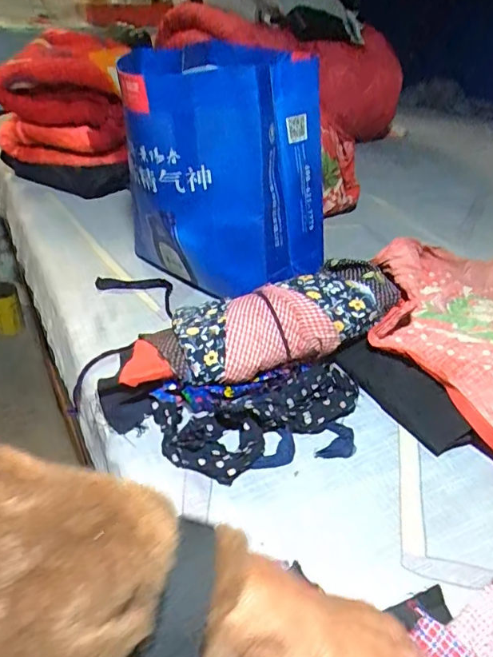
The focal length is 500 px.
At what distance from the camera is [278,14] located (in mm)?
1106

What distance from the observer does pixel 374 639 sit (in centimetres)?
26.2

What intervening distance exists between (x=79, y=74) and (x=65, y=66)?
24mm

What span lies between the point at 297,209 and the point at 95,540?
0.548 meters

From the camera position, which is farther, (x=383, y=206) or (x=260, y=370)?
(x=383, y=206)

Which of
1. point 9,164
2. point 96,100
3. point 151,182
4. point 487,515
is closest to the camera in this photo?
point 487,515

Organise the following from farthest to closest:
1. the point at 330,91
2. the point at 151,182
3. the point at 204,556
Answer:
1. the point at 330,91
2. the point at 151,182
3. the point at 204,556

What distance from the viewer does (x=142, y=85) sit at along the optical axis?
21.07 inches

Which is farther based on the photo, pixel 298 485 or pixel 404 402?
pixel 404 402

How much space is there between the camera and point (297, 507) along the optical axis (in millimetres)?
463

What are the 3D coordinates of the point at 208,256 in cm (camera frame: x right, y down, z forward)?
(-5.5, -10.6, 73.5)

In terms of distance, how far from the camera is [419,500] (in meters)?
0.465

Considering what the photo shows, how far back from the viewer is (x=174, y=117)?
0.587 meters

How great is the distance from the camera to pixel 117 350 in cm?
62.1

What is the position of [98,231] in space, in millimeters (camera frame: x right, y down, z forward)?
(-316, -207, 1072)

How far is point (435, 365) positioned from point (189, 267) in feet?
1.260

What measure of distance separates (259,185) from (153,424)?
12.51 inches

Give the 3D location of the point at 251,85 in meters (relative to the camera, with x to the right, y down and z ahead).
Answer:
(0.005, -0.279, 0.576)

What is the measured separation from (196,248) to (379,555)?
0.468 meters

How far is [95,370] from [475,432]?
1.414ft

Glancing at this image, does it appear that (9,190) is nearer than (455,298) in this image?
No

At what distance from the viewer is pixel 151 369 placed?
0.526 metres

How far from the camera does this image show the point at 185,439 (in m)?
0.492
